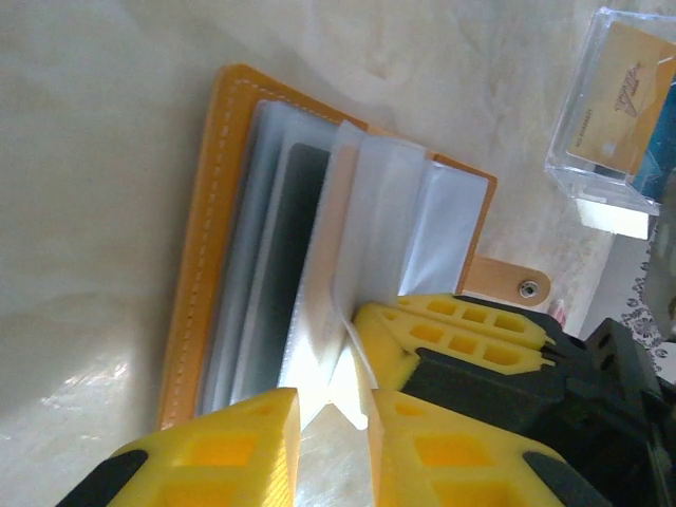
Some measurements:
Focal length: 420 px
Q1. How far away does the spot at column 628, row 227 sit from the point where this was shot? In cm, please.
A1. About 53.2 centimetres from the camera.

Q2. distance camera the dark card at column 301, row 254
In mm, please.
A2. Estimated at 128 millimetres.

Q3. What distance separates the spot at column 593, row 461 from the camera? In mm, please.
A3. Close to 106 millimetres.

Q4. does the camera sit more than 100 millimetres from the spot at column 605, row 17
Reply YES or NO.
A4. YES

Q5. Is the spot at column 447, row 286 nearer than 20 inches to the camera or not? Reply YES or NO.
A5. YES

